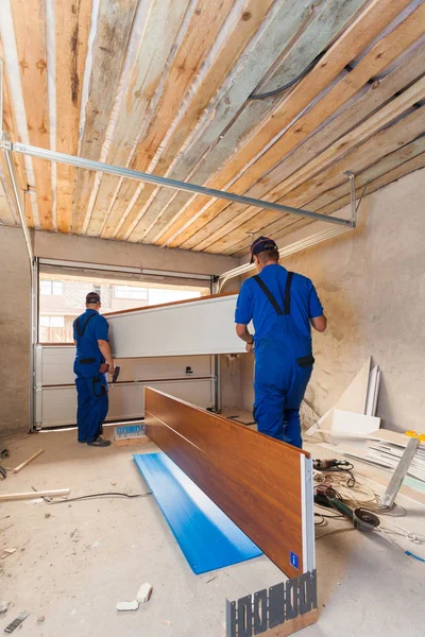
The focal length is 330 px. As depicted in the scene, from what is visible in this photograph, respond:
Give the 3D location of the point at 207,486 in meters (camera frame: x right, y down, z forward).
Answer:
(-0.03, 1.13, 2.20)

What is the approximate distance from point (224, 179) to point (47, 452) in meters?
3.32

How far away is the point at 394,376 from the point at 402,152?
6.60 feet

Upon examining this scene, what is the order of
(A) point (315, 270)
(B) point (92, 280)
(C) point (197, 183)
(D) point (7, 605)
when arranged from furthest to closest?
(B) point (92, 280), (A) point (315, 270), (C) point (197, 183), (D) point (7, 605)

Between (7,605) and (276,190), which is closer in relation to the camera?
(7,605)

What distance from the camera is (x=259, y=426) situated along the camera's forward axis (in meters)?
2.10

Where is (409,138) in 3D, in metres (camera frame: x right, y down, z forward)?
(1.52, -1.39, 2.52)

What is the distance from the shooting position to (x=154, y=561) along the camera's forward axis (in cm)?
167

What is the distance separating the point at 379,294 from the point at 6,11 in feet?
11.3

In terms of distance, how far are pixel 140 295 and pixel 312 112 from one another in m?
13.0

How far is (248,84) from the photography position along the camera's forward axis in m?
1.93

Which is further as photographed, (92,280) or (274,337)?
(92,280)

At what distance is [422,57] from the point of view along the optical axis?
1.78m

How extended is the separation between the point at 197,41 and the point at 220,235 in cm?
312

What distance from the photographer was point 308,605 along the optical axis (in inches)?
50.4

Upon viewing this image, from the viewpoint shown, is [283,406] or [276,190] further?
[276,190]

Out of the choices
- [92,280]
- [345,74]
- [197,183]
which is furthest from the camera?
[92,280]

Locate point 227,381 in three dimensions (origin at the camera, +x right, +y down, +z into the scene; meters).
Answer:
(0.27, 1.13, 5.84)

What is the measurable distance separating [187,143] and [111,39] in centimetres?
95

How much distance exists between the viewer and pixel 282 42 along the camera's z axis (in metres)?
1.67

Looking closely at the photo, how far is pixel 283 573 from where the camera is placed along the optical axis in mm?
1521

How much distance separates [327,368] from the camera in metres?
4.01

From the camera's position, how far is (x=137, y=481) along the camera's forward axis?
2.66 metres
